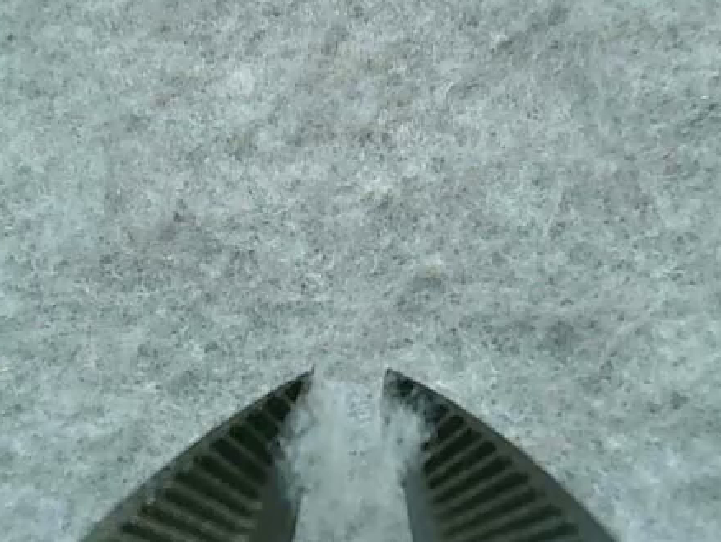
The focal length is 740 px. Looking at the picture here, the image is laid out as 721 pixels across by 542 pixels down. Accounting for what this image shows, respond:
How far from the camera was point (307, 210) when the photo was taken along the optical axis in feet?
0.497

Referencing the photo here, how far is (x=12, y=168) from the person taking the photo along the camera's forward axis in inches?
6.34

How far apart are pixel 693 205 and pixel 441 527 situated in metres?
0.085

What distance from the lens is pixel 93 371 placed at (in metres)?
0.151

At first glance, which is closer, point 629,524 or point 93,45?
point 629,524

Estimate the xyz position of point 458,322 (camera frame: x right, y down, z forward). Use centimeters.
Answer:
(1.9, 1.0, 14.4)

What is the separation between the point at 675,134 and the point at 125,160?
11.2cm

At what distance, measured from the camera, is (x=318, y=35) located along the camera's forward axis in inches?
6.22

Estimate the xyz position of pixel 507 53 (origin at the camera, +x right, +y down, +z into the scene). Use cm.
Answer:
(3.0, -4.4, 15.2)

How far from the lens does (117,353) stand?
15.1 centimetres

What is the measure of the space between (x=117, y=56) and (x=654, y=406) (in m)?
0.131

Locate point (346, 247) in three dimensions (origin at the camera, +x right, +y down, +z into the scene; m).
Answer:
(-0.003, -0.005, 0.149)

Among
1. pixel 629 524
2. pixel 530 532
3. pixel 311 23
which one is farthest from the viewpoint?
pixel 311 23

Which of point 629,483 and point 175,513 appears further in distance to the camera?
point 629,483

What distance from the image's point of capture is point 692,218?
0.142 m

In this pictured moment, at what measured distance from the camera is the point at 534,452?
138mm

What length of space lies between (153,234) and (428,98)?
6.3cm

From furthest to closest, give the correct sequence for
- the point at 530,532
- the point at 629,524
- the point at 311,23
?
the point at 311,23
the point at 629,524
the point at 530,532

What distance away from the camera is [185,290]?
0.497ft

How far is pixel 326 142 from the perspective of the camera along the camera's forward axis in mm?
154

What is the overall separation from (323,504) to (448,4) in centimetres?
10.4

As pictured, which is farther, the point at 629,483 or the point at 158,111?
the point at 158,111

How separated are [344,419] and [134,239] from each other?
58mm
